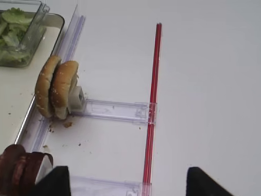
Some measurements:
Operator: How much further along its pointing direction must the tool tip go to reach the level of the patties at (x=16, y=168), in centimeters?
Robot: about 15.1 cm
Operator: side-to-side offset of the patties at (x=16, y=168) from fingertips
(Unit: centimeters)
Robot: left: 12.8 cm
